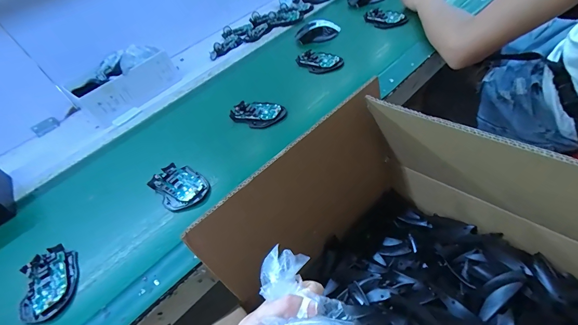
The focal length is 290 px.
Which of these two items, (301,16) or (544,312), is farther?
(301,16)

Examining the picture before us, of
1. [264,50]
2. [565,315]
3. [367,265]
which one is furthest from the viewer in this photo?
[264,50]

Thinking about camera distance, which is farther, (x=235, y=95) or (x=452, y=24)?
(x=235, y=95)

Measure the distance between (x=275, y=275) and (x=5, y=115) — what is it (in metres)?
1.146

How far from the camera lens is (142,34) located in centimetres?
81.8

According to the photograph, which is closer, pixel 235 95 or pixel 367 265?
pixel 367 265

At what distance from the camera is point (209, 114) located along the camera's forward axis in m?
0.680

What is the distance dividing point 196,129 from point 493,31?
0.589m

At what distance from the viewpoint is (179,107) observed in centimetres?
72.7

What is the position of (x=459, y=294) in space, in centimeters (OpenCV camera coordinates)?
(25.3, 19.7, 43.8)

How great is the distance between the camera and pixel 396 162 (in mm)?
551

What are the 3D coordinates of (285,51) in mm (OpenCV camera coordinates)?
(-10, -292, 773)

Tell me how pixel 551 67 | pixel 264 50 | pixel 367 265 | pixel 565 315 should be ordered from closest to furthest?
pixel 565 315 < pixel 367 265 < pixel 551 67 < pixel 264 50

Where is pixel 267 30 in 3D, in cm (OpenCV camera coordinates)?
(-6.5, -39.4, 88.1)

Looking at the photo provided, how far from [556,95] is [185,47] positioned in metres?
1.029

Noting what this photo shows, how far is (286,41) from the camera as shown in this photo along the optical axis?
30.79 inches

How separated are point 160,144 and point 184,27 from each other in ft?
1.623

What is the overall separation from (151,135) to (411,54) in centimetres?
58.7

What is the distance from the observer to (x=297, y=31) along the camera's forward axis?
0.786 meters

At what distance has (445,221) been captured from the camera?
0.514 m

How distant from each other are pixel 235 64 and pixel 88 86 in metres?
0.381

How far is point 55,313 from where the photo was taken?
38.5cm

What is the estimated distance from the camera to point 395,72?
1.843ft
